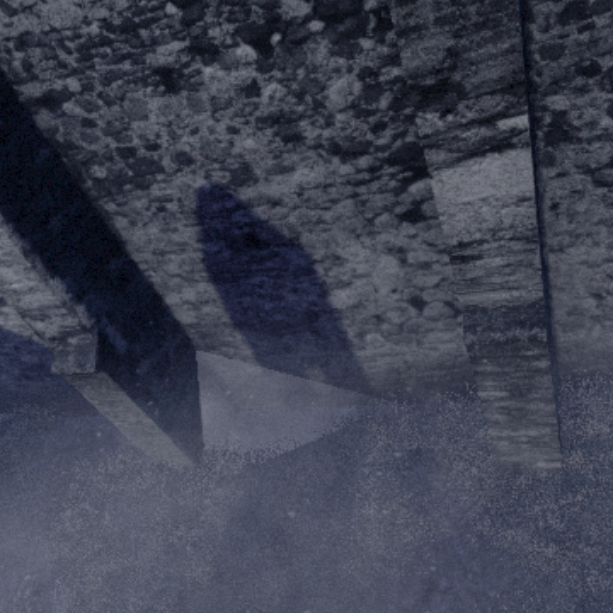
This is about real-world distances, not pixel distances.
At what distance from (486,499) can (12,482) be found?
22.0 ft

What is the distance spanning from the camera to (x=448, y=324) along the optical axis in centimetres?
567

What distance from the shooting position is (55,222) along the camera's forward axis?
5498mm

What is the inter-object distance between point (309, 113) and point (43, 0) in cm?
217

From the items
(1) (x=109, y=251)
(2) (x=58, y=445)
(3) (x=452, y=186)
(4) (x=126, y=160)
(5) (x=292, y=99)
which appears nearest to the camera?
(3) (x=452, y=186)

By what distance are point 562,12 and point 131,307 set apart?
4.90 m

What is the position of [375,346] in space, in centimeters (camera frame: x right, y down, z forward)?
(82, 47, 620)

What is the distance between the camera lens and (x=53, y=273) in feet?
17.8

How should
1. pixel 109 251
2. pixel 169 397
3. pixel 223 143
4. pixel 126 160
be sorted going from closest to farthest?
pixel 223 143 < pixel 126 160 < pixel 109 251 < pixel 169 397

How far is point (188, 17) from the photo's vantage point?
4.34 meters

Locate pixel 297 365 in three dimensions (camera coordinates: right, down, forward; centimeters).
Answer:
(-9, 75, 682)

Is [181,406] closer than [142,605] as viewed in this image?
No

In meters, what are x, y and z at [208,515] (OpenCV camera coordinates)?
(-1.08, 2.38, 6.22)

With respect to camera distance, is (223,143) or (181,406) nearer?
(223,143)

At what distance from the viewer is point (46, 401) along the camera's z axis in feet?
29.8

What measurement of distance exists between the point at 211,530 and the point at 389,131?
4500 mm

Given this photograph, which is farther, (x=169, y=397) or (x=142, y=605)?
(x=169, y=397)

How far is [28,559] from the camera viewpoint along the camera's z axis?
23.6ft

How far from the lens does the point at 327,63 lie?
167 inches

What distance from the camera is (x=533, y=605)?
4.10 meters

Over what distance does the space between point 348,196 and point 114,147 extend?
220 cm

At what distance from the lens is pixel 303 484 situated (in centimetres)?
597

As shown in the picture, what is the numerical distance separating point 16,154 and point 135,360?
227cm
